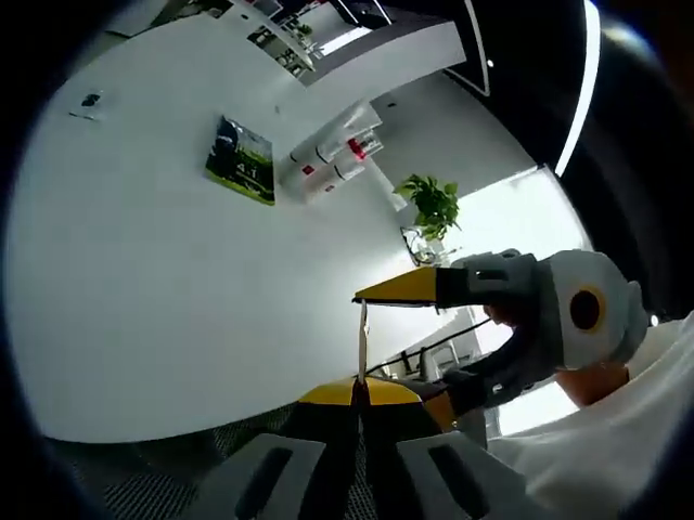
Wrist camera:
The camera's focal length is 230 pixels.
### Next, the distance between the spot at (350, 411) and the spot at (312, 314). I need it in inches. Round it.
9 inches.

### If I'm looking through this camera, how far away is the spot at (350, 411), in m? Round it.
0.07 metres.

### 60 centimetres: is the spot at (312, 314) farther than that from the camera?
Nope.

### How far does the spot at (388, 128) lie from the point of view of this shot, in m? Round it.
2.77 metres.

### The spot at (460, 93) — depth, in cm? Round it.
237 centimetres.

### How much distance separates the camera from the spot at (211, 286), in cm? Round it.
18 centimetres.

